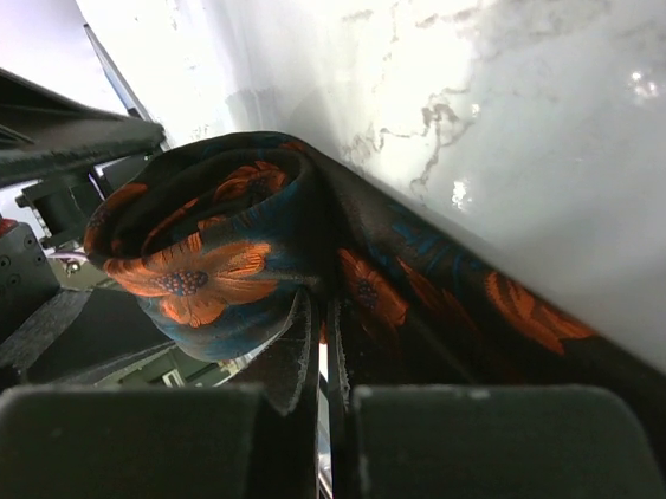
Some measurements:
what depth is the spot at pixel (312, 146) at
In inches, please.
around 5.2 in
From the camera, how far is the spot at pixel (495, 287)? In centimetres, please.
around 8.2 cm
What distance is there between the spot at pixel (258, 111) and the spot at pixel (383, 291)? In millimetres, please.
around 86 mm
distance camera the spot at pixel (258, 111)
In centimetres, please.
around 16.1 cm
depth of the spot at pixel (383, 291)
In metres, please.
around 0.111 m
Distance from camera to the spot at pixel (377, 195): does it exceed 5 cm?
yes
